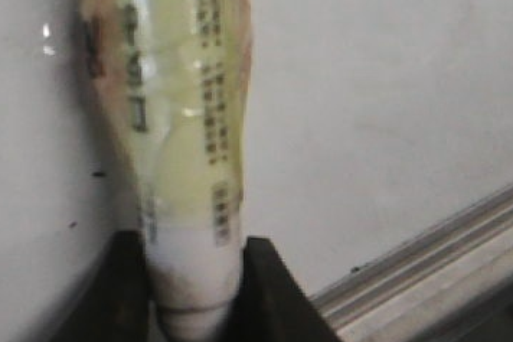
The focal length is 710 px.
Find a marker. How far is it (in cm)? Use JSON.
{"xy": [166, 7], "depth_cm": 8.5}
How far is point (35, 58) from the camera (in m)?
0.113
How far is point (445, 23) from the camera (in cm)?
14.9
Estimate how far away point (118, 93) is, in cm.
9.2
